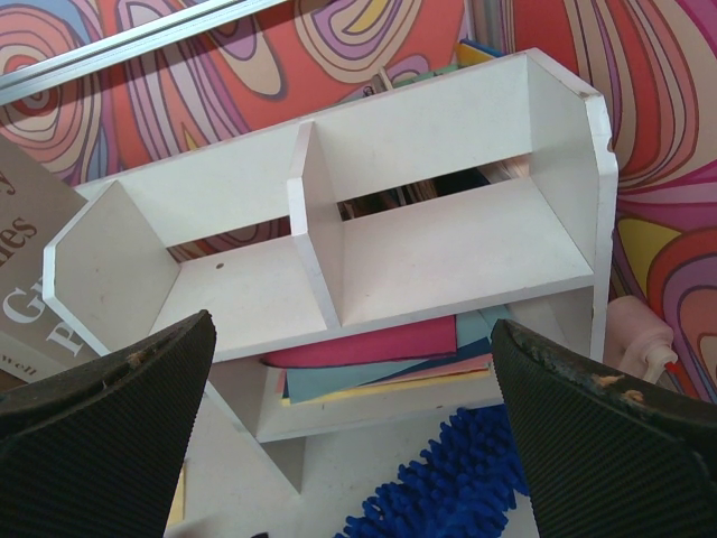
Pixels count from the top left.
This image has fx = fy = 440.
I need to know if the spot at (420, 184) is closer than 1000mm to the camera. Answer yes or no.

yes

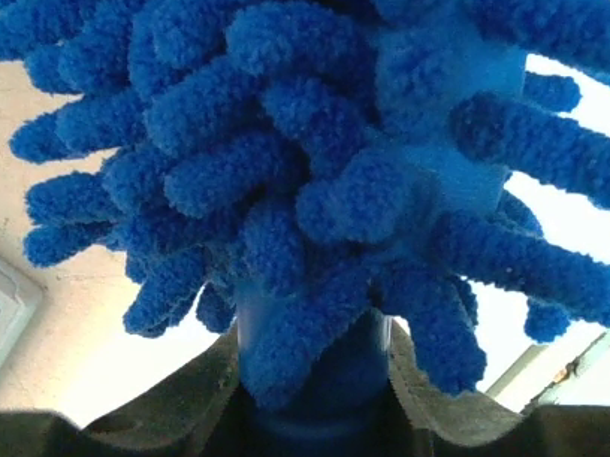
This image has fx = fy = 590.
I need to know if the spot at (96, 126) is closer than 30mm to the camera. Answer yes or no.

no

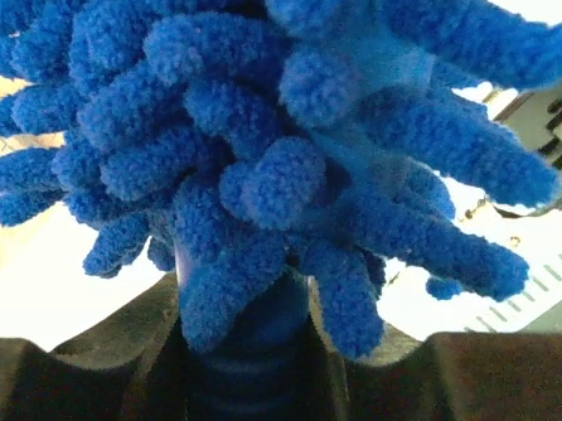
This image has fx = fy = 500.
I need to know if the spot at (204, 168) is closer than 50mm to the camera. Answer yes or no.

no

